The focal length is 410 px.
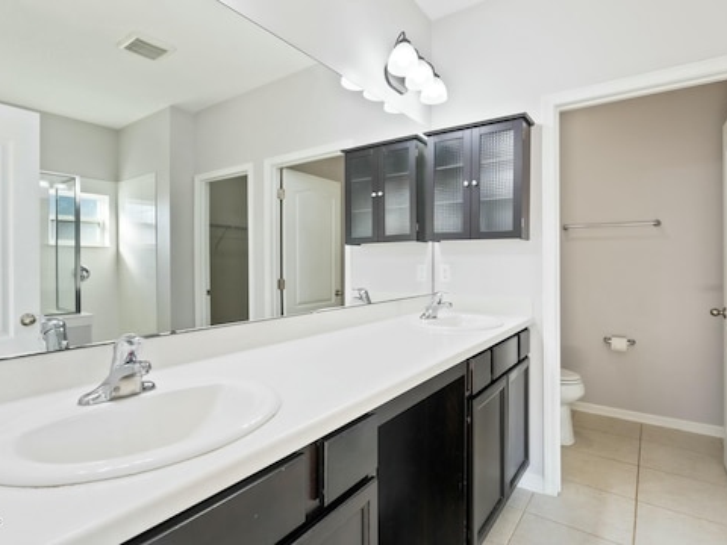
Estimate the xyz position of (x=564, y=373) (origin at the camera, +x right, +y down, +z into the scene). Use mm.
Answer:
(1330, 671, 2795)

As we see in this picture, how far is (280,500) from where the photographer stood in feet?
2.29

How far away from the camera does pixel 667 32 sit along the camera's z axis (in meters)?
1.89

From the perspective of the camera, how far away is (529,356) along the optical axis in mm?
2193

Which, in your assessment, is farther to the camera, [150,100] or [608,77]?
[608,77]

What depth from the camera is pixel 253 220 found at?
56.7 inches

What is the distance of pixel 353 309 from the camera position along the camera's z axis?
190 cm

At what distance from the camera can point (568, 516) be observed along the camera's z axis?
1919mm

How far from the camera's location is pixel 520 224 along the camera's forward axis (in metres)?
2.07

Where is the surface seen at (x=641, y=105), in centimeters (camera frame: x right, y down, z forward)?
(191, -115, 291)

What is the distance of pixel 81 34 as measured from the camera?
0.96m

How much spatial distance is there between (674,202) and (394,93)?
2.07 metres

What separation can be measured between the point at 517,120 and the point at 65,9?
72.5 inches

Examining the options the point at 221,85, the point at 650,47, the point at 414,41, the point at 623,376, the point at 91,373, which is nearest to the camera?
the point at 91,373

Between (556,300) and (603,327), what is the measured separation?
1.25 meters

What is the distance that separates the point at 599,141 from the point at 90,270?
10.9 ft

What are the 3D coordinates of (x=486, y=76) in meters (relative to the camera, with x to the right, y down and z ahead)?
(0.68, -1.10, 2.32)

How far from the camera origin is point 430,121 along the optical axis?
252 cm

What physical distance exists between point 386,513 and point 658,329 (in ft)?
7.97

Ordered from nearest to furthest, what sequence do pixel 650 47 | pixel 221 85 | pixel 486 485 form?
pixel 221 85
pixel 486 485
pixel 650 47

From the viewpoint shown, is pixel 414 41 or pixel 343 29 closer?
pixel 343 29

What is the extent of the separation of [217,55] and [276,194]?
1.59 feet

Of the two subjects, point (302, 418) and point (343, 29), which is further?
point (343, 29)
